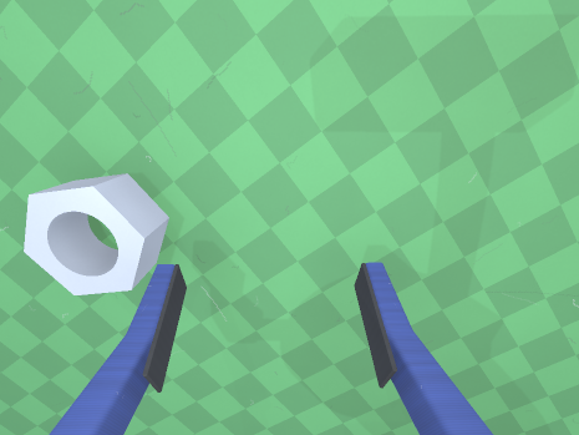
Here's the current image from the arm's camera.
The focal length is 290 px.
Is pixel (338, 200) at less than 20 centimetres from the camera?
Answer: yes
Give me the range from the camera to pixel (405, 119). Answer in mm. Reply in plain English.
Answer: Measured from the camera, pixel (405, 119) is 99 millimetres away.
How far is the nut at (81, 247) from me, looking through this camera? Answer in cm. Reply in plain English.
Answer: The nut at (81, 247) sits 10.8 centimetres from the camera.
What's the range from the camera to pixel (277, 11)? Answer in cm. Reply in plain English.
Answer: From where the picture was taken, pixel (277, 11) is about 8.9 centimetres away.
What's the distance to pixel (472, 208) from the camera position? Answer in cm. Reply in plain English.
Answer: The z-distance from the camera to pixel (472, 208) is 11.0 centimetres.
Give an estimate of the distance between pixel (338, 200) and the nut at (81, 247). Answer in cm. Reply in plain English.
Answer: Pixel (338, 200) and the nut at (81, 247) sit about 10.0 centimetres from each other.
